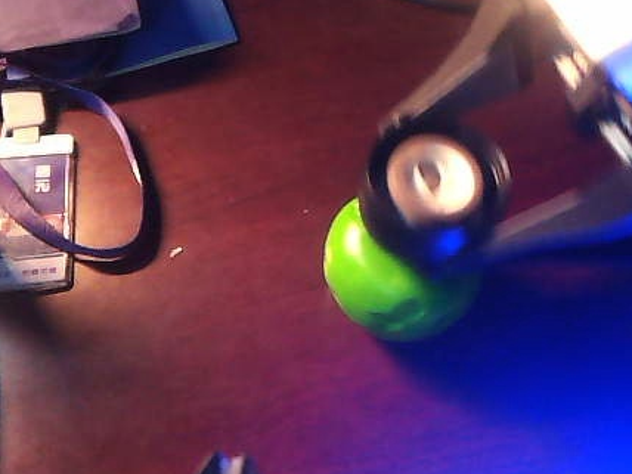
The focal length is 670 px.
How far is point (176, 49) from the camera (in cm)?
46.8
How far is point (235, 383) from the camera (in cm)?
36.4
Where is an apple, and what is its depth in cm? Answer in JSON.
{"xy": [393, 281], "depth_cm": 31.0}
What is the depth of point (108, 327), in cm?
38.0
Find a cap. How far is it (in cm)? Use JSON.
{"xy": [434, 186], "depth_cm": 28.4}
